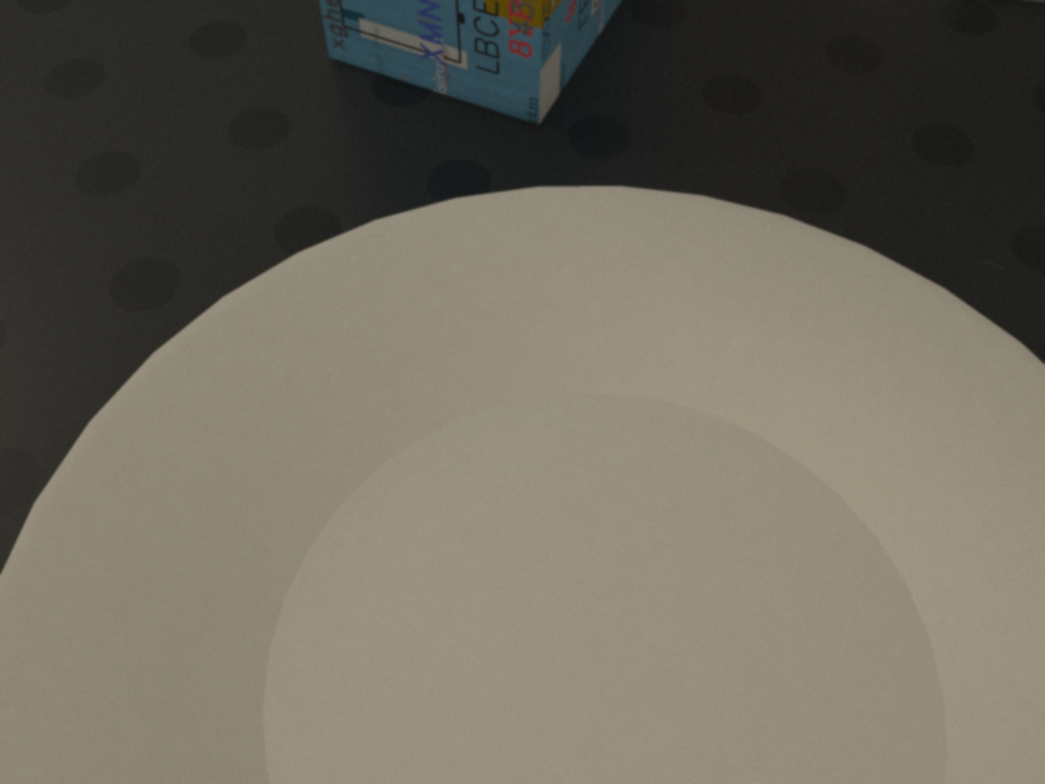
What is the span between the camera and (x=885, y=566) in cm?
21.0

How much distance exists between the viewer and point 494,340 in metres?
0.235

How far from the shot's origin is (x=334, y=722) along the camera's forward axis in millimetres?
192

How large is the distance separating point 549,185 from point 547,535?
0.103 metres

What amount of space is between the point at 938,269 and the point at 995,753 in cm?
12.0

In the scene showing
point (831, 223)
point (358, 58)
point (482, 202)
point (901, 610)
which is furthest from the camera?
point (358, 58)

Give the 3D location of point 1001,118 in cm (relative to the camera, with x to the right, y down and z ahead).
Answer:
(13.1, -7.5, 28.9)

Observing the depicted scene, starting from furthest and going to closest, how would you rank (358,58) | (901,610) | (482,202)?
(358,58), (482,202), (901,610)

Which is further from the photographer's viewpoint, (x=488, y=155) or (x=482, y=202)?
(x=488, y=155)

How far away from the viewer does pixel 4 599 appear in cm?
18.7

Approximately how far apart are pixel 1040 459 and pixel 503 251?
0.120 metres

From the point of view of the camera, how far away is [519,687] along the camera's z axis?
0.196m

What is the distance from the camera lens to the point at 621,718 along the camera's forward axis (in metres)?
0.193

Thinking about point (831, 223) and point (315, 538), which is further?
point (831, 223)

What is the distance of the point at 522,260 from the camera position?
0.785ft

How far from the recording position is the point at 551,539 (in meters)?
0.213

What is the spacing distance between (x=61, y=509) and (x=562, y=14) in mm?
170

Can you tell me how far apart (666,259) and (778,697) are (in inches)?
3.88

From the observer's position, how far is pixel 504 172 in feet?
0.907

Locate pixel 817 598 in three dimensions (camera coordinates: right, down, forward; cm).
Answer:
(5.8, 4.0, 20.6)

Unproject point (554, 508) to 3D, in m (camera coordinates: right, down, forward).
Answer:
(0.007, 0.024, 0.217)

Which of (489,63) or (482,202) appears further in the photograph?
(489,63)

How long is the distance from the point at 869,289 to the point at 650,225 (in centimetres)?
5.1
